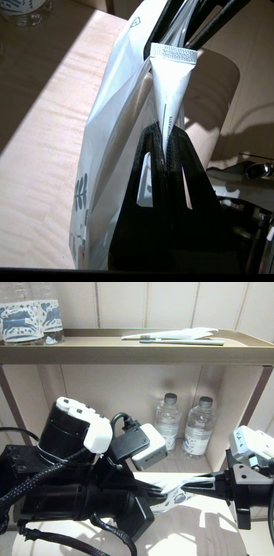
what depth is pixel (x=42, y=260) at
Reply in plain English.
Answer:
23.1 cm.
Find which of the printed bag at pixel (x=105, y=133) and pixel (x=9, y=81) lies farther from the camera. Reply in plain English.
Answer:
Looks like pixel (x=9, y=81).
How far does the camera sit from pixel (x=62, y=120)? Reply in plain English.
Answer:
About 27.8 cm.
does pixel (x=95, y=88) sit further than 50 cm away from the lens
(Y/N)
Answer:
N
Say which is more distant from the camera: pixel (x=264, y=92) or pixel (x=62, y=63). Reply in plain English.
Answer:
Pixel (x=264, y=92), I'd say.
